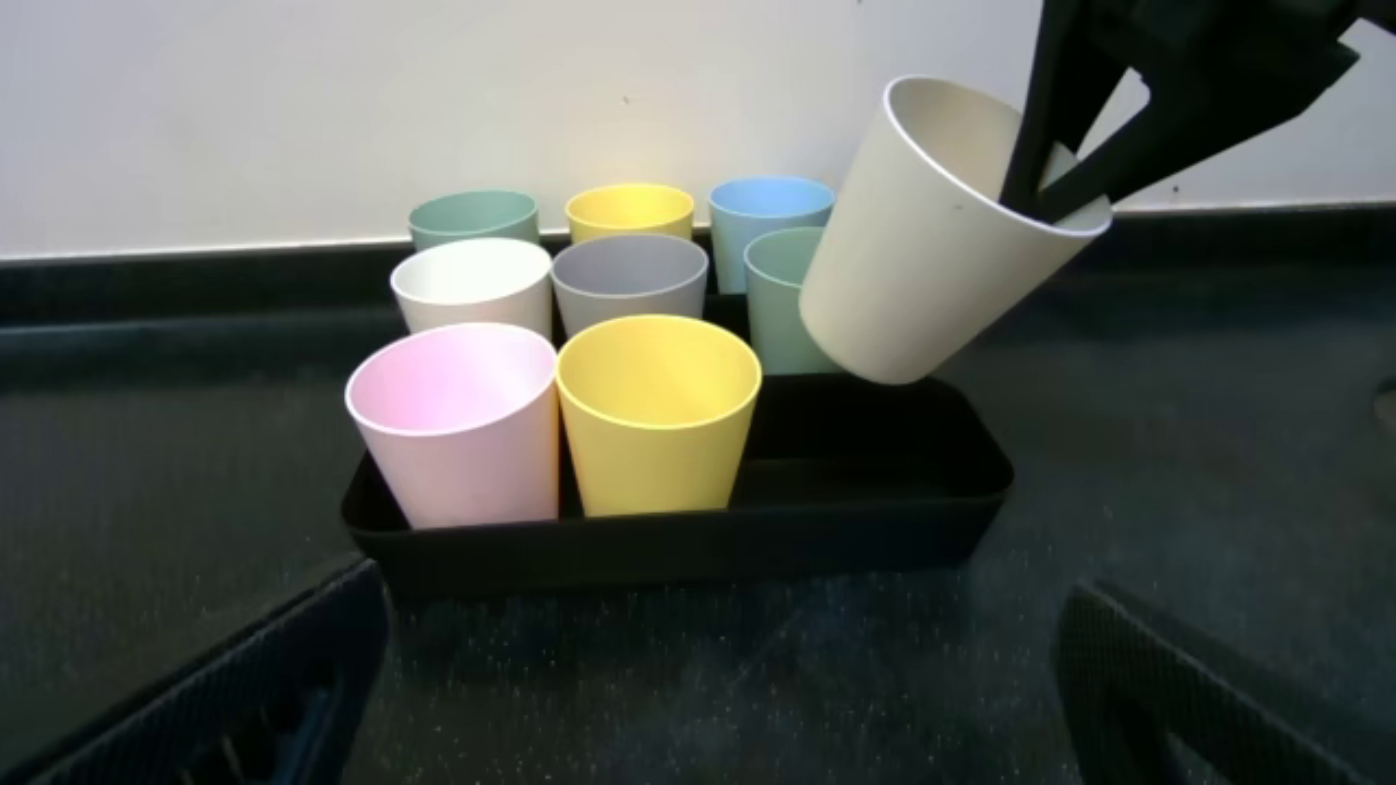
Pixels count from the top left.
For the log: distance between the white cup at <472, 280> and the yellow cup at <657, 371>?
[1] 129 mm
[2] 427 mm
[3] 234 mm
1
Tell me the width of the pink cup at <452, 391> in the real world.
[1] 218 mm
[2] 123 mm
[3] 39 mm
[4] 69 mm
4
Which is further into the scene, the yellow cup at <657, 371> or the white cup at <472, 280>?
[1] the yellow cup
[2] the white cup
2
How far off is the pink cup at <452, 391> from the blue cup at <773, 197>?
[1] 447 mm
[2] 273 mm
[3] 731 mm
2
